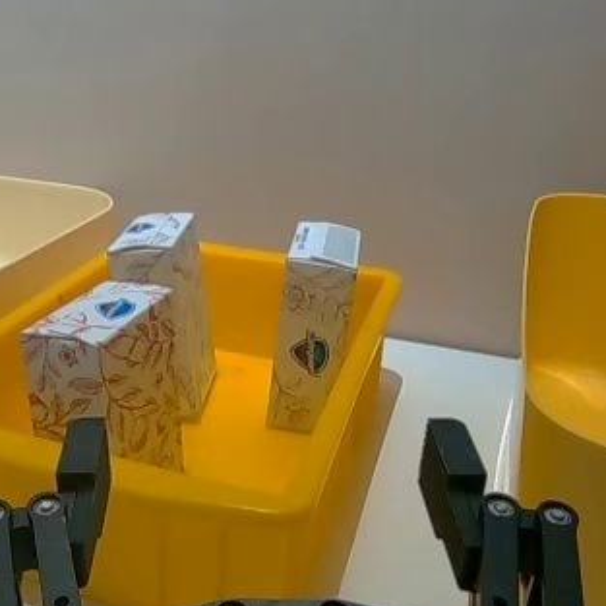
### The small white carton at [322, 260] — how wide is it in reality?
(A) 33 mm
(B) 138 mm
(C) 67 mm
A

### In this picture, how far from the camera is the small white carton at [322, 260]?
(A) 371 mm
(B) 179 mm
A

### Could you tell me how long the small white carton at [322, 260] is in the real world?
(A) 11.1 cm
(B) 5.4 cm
A

